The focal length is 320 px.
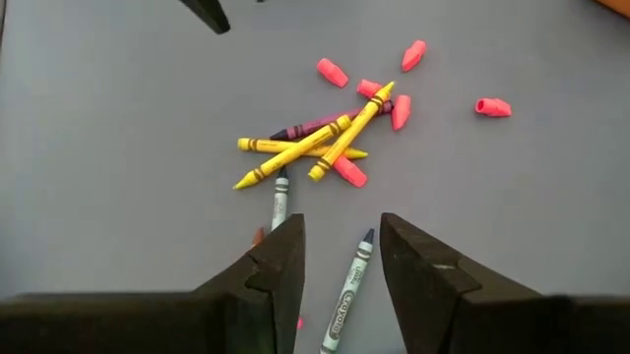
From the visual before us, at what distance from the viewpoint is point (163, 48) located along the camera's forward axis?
0.273 m

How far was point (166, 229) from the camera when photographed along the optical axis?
0.223m

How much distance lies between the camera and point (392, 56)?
252mm

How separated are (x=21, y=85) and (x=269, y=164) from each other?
24.0 cm

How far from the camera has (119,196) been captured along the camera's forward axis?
23.4 cm

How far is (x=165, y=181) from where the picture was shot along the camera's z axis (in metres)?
0.234

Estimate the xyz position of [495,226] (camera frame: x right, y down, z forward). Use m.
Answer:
(0.118, 0.033, 0.206)

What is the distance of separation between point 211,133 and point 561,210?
0.248m

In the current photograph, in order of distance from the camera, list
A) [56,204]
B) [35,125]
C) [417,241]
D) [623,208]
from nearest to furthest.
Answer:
[417,241]
[623,208]
[56,204]
[35,125]

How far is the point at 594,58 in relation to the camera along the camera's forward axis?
0.237 meters

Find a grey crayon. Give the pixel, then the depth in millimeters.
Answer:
[351,288], 194 millimeters

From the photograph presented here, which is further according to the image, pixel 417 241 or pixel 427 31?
pixel 427 31

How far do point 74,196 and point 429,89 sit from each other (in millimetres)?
278

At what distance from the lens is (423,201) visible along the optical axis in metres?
0.215

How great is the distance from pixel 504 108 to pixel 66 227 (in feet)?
1.066

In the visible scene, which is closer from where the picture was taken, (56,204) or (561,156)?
(561,156)

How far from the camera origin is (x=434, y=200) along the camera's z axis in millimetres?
214

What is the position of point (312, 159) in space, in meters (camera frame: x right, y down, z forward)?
(-0.001, -0.012, 0.230)
